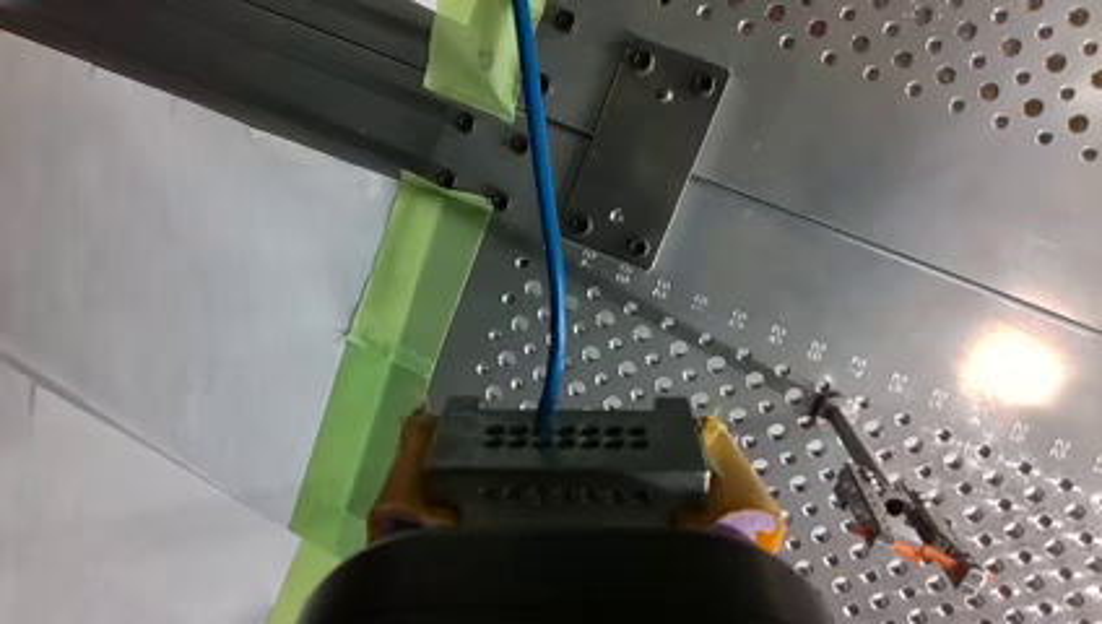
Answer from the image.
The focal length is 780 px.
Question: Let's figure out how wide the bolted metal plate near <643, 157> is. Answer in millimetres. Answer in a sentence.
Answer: The bolted metal plate near <643, 157> is roughly 50 mm across.

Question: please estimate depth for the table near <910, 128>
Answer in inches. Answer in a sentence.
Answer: The table near <910, 128> sits 14.1 in from the camera.

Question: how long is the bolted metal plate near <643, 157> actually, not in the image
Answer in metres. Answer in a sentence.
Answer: The estimate for the length of the bolted metal plate near <643, 157> is 0.099 m.

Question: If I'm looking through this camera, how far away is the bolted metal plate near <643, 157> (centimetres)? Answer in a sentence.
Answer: From where the picture was taken, the bolted metal plate near <643, 157> is about 37.6 cm away.

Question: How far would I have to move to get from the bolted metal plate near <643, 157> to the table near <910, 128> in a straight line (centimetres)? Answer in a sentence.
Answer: The bolted metal plate near <643, 157> and the table near <910, 128> sit about 12.1 cm from each other.

